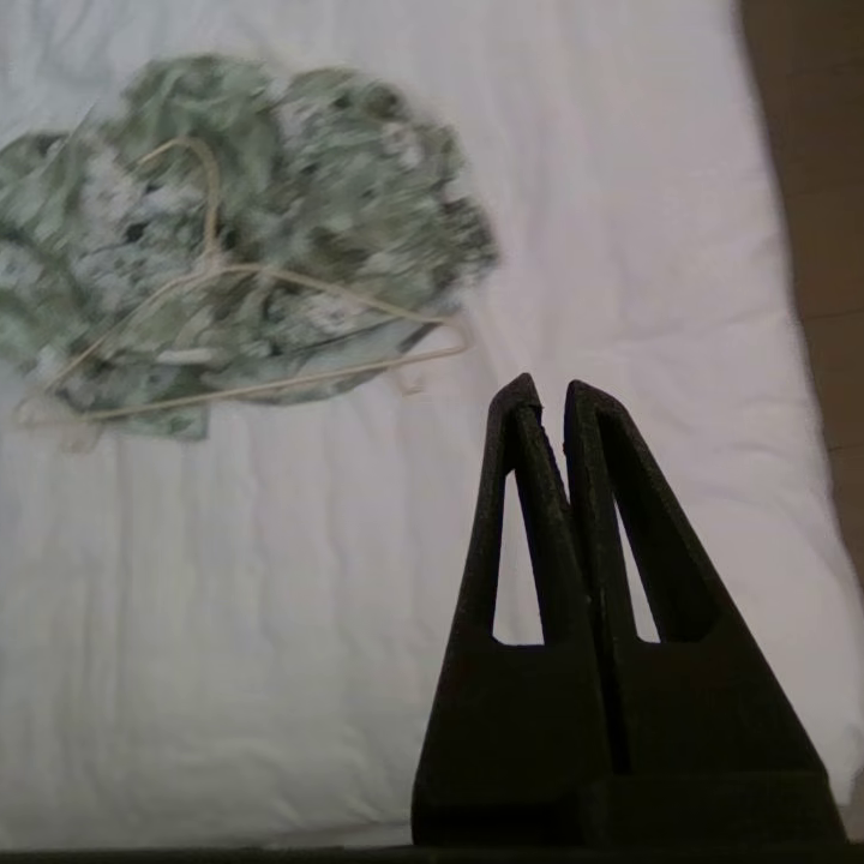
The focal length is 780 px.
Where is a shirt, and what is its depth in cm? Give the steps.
Position in the image: (269, 205)
Edges: (116, 111), (224, 400)
Span in pixels = √((224 - 116)² + (400 - 111)²) = 309 px
Real span ≈ 25.9 cm
Distance = focal length · real span / span in pixels = 780 · 25.9 / 309 = 65.4 cm
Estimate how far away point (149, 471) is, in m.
0.658
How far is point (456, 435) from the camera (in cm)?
61.9
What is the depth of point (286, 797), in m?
0.602
